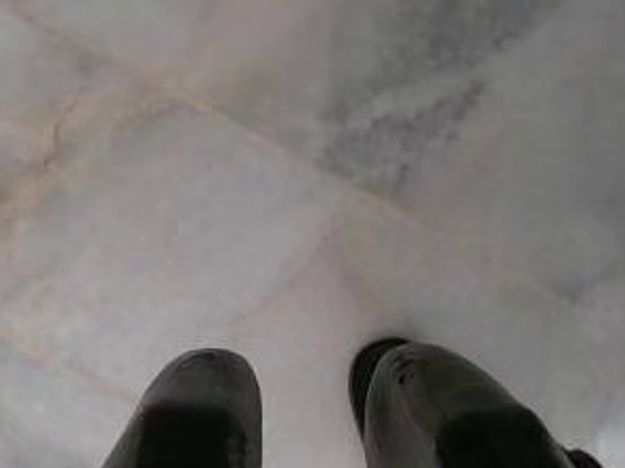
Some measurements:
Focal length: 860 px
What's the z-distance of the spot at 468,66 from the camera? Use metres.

About 0.690 metres.

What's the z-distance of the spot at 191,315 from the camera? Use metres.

About 0.678 metres.

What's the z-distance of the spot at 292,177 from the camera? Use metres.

About 0.686 metres.

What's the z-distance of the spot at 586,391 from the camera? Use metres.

About 0.661 metres.

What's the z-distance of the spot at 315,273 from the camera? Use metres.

About 0.677 metres.

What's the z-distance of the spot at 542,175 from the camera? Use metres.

About 0.679 metres.

